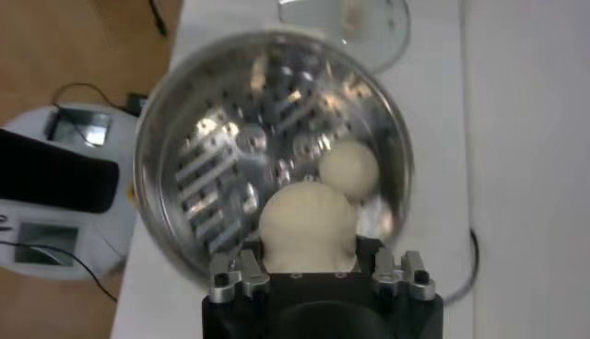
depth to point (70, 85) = 1.265 m.
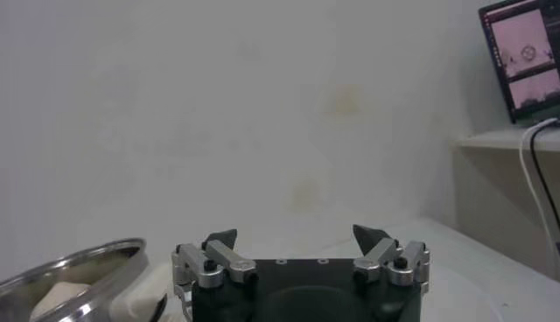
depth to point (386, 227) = 0.731 m.
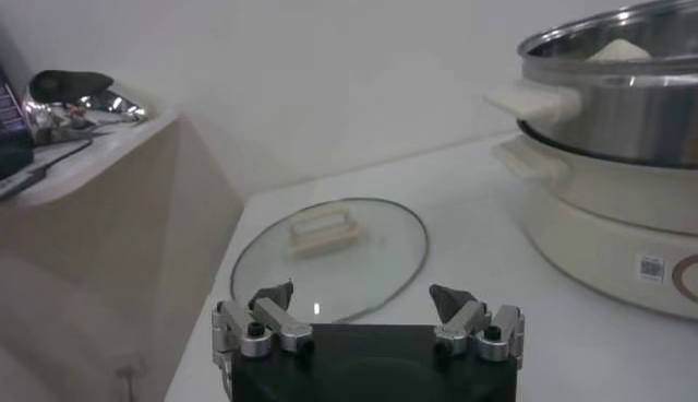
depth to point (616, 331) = 0.309 m.
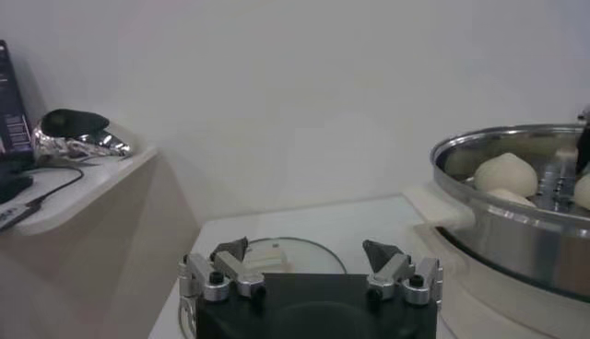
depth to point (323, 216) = 0.692 m.
